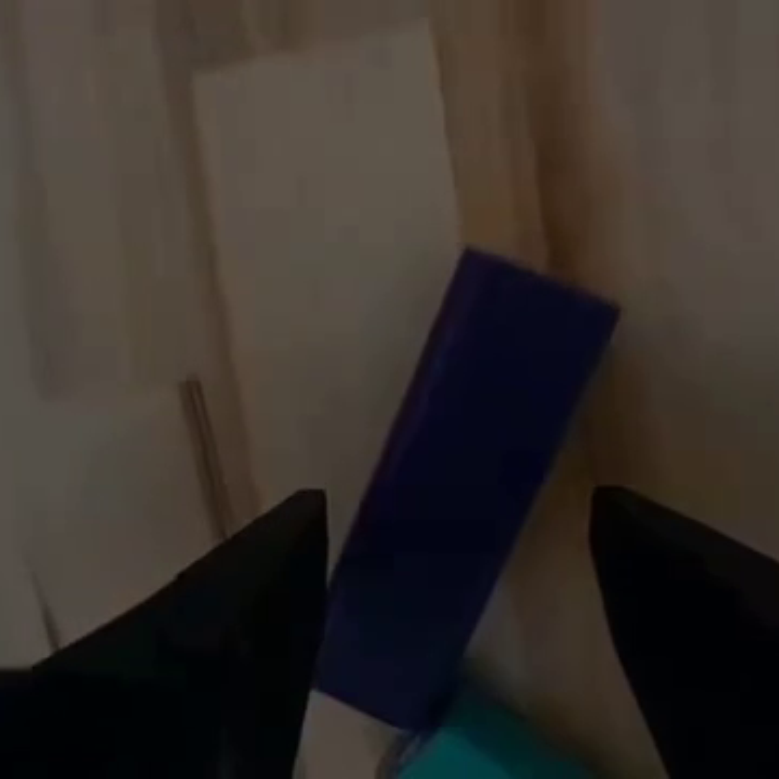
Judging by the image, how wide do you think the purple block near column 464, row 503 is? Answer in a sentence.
The physical width of the purple block near column 464, row 503 comes out to 25mm.
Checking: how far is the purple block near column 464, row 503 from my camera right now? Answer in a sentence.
The distance between the lens and the purple block near column 464, row 503 is 111mm.
